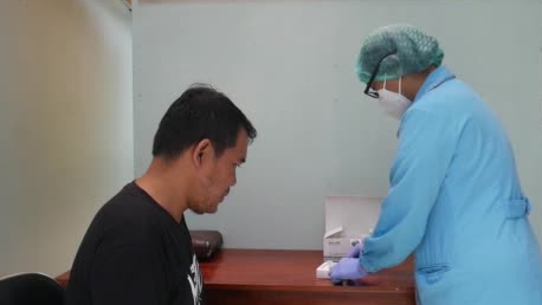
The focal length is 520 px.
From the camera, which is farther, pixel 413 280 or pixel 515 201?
pixel 413 280

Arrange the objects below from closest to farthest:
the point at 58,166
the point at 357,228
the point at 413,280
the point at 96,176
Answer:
the point at 413,280, the point at 357,228, the point at 58,166, the point at 96,176

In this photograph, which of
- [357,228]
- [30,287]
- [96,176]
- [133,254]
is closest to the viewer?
[133,254]

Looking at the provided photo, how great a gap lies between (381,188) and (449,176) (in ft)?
2.55

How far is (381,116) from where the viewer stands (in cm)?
202

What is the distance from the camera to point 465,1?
198 cm

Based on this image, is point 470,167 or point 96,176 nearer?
point 470,167

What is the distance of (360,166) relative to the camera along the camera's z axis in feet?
6.67

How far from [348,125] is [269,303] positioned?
787mm

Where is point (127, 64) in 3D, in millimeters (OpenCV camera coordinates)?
(-1005, -617, 3626)

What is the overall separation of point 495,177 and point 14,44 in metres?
1.91

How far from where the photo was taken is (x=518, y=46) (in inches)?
77.0

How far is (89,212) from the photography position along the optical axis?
9.84 ft

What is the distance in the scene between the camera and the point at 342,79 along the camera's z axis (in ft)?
6.64

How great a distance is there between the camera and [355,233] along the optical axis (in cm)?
188

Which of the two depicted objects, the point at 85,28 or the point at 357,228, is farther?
the point at 85,28

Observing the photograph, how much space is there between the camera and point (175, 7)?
6.75ft

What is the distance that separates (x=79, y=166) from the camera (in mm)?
2859

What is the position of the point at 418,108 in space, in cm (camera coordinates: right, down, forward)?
(37, -11, 129)

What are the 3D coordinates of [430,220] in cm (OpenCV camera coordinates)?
(39, 17, 129)

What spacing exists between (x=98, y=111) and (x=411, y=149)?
2.33 meters

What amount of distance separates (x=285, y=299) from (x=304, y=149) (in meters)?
0.67

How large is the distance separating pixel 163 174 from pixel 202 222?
1.17 m
